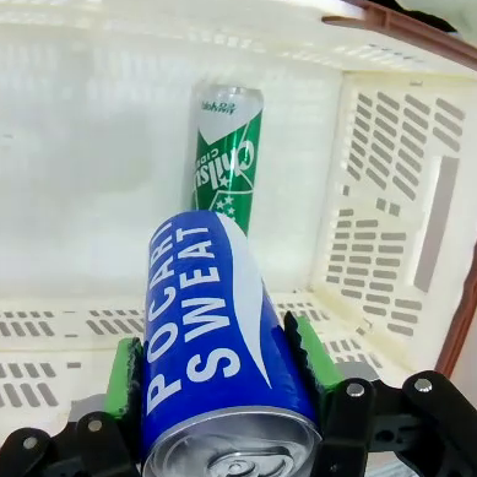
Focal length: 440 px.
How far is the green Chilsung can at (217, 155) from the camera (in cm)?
36.1
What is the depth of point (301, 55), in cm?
36.9
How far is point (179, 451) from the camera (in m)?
0.099
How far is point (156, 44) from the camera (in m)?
0.353
